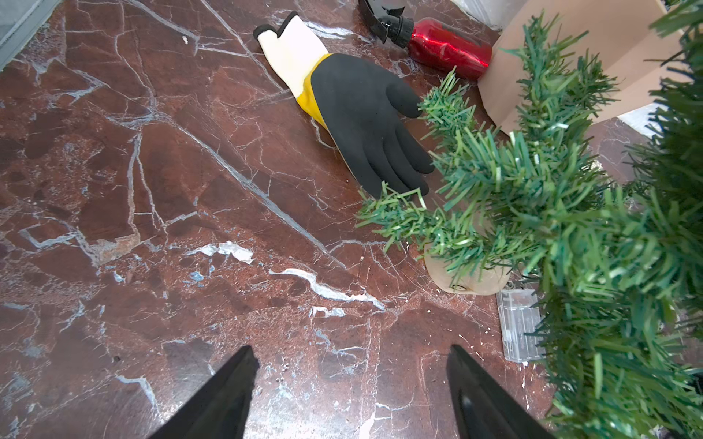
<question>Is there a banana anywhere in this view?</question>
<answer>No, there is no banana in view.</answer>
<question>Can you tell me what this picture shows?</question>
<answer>A gripper's two dark fingers reach over a reddish-brown marble-patterned surface with a black, yellow and white glove, a red bottle with a black top, a cardboard box, a clear plastic container and green artificial pine branches.</answer>
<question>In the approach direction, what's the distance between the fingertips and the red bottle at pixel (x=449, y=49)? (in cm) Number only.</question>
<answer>32.9</answer>
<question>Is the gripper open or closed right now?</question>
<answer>It's open.</answer>
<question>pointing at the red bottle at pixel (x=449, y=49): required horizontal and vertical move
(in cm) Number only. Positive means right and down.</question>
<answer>[13.3, -12.9]</answer>
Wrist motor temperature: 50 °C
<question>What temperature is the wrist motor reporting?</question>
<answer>50 °C</answer>
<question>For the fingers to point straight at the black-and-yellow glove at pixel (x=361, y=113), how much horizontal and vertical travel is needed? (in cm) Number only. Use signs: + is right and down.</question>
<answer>[1.3, -6.2]</answer>
